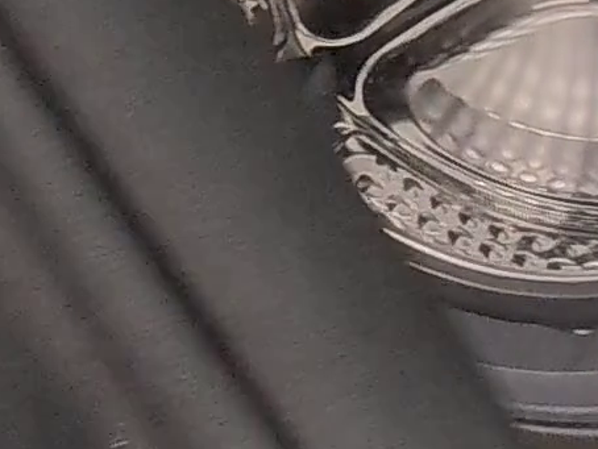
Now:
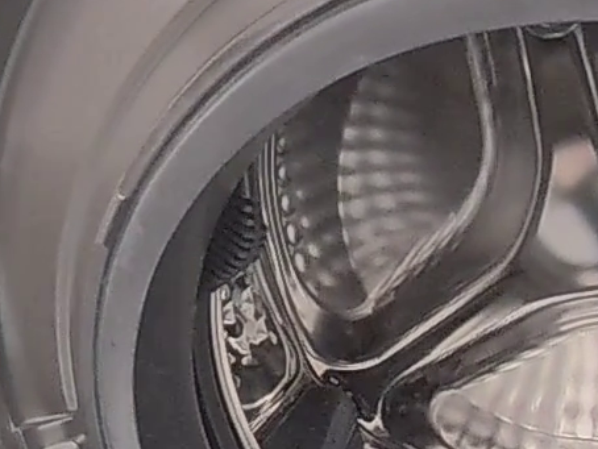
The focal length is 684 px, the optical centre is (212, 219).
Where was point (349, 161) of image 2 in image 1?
out of view
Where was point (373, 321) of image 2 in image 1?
out of view
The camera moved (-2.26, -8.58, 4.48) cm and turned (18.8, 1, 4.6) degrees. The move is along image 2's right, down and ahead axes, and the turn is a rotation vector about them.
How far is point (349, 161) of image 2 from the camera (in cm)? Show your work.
Match in image 1: out of view, so can't triangulate
Depth: about 49.5 cm
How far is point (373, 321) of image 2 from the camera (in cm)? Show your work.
Match in image 1: out of view, so can't triangulate
Depth: about 51.6 cm
